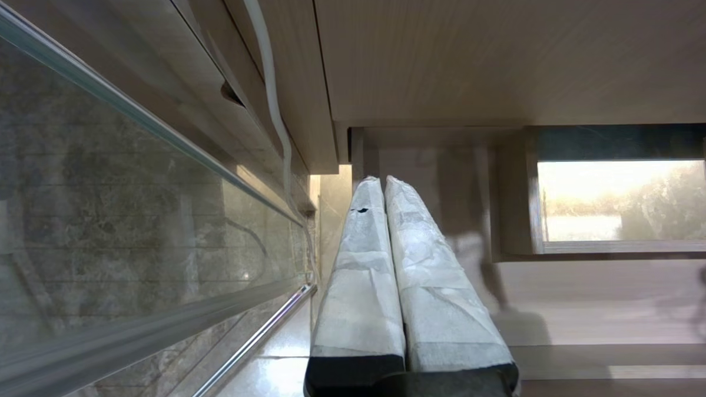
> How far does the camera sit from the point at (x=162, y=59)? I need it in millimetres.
223 millimetres.
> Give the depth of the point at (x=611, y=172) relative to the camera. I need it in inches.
28.8 inches.
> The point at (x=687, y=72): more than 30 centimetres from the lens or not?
Yes.
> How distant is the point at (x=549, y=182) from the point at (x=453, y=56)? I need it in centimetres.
50.5 centimetres.
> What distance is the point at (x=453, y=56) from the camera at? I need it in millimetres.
316 millimetres.
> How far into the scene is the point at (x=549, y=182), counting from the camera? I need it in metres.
0.724 metres.
